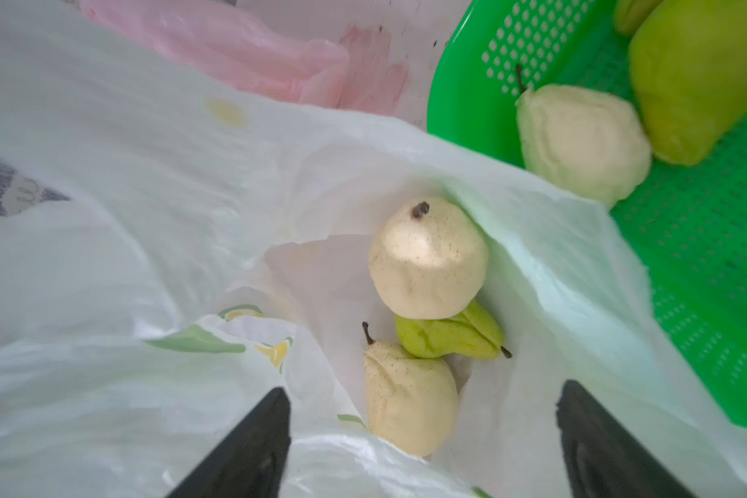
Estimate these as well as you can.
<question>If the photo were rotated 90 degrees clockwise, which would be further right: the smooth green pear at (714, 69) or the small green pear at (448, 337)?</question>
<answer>the smooth green pear</answer>
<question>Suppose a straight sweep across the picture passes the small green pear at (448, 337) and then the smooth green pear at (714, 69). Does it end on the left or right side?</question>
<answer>right</answer>
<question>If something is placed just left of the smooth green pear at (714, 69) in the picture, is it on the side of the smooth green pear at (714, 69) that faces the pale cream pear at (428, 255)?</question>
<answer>yes</answer>
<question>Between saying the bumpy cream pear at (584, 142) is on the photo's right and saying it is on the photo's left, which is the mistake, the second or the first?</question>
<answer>the second</answer>
